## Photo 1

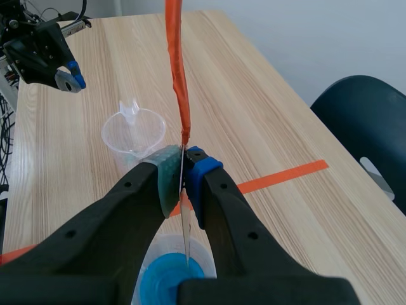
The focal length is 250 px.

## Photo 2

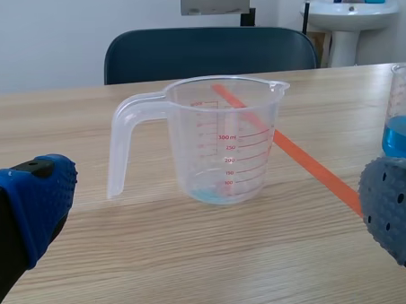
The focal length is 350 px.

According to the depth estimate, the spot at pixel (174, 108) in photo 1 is 53.3 cm from the camera.
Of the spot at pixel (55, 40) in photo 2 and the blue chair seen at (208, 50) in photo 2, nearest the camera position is the blue chair seen at (208, 50) in photo 2.
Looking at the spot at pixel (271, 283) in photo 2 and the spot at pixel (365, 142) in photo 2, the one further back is the spot at pixel (365, 142) in photo 2.
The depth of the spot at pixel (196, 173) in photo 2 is 27.6 cm.
